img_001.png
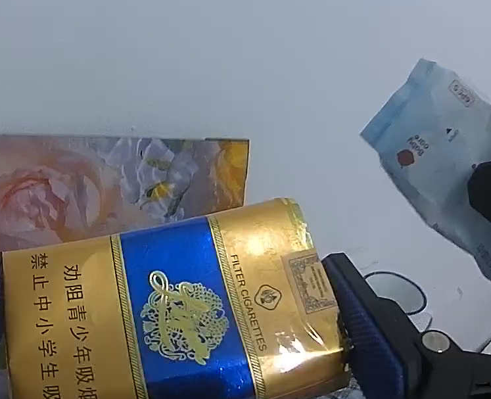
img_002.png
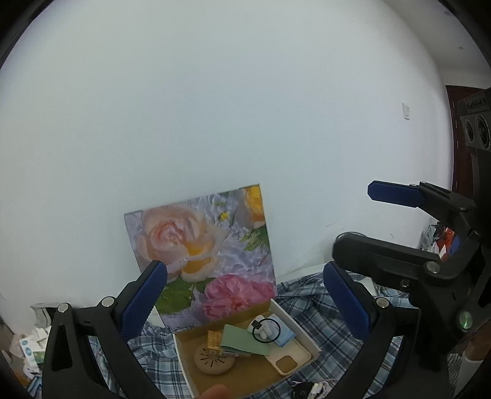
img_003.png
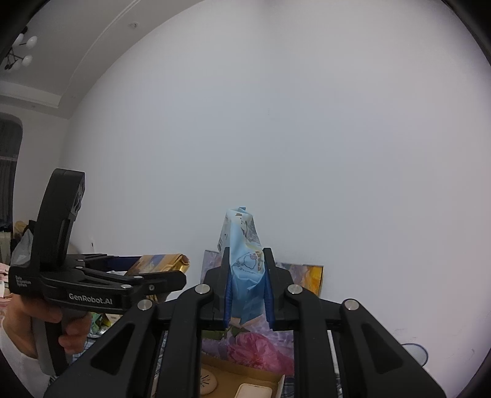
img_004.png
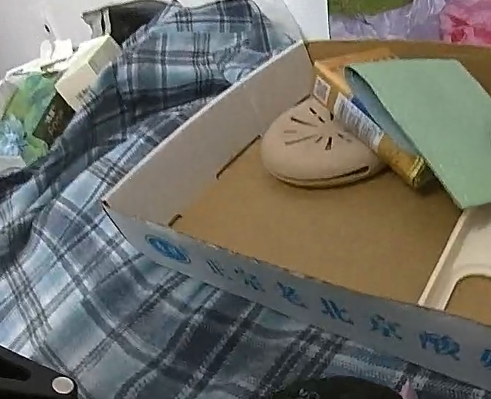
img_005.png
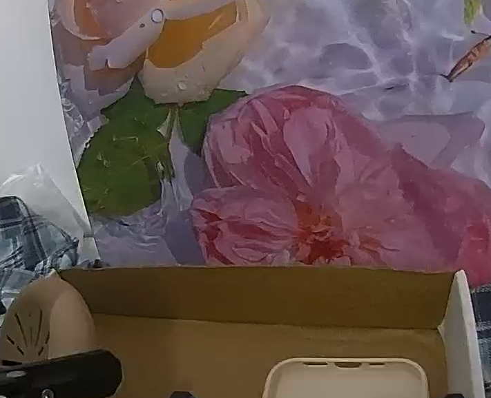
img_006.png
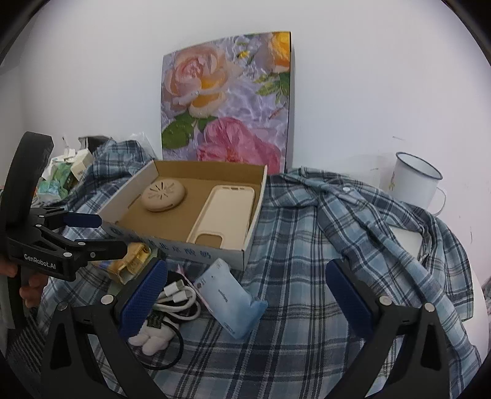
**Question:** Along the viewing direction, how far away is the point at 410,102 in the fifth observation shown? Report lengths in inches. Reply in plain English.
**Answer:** Roughly 7.0 inches.

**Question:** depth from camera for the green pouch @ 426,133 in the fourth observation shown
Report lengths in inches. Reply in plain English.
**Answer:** Approximately 7.0 inches.

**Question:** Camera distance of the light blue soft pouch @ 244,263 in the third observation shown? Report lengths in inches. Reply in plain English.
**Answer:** Estimated at 4.0 inches.

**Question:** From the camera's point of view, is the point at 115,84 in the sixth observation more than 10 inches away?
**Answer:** yes

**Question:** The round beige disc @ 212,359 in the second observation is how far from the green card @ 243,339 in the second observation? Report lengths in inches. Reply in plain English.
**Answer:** It comes to 3.0 inches.

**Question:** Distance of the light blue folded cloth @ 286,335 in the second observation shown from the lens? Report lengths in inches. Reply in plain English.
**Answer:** Roughly 11.8 inches from the viewpoint.

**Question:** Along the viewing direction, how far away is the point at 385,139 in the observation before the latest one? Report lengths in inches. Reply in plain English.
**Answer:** Maybe 7.4 inches.

